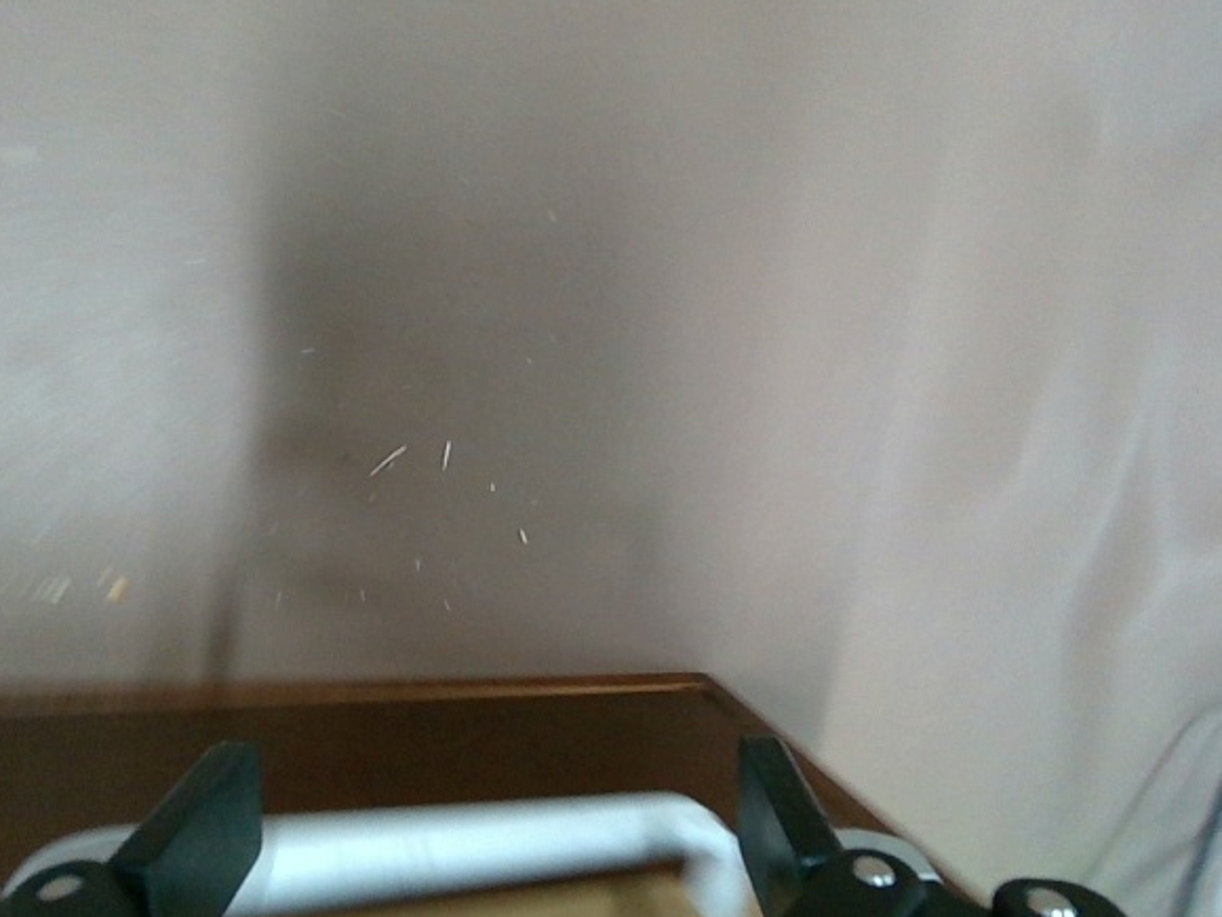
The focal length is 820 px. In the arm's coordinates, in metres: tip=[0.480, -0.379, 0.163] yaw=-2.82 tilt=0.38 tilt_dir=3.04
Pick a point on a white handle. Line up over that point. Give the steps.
White handle: at (443, 848)
Spot straight below the gripper: (380, 527)
Gap right in the picture ~ -0.009 m, ignoring height (the point only appears right of the landing spot because of the viewpoint)
Gap up in the picture ~ -0.034 m
Picture right, in the arm's axes = (cos(yaw), sin(yaw)) = (cos(-2.82), sin(-2.82)) = (-0.949, -0.316)
Picture up, in the arm's axes = (-sin(yaw), cos(yaw)) = (0.316, -0.949)
Move = gap right * picture right + gap up * picture up = -0.009 * (-0.949, -0.316) + (-0.034) * (0.316, -0.949) = (-0.002, 0.035) m
New position = tip + move = (0.480, -0.379) + (-0.002, 0.035) = (0.478, -0.344) m
Distance to move = sqrt((-0.002)**2 + 0.035**2) = 0.035 m
Already lined up (within 0.02 m)? 0.035 >= 0.02, so no
